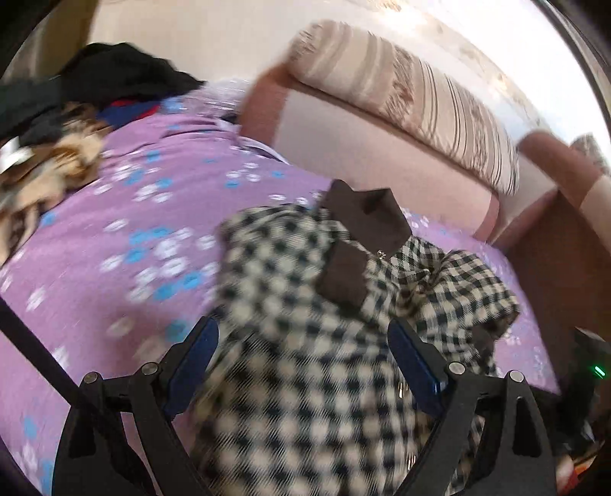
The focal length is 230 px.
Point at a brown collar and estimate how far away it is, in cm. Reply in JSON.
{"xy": [372, 216], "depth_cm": 38.2}
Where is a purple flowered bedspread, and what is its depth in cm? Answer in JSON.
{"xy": [113, 277], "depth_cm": 18.0}
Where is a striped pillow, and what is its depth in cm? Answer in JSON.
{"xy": [338, 59], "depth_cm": 36.1}
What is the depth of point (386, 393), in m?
0.184
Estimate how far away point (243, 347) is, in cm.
18.6
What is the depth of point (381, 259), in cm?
31.7
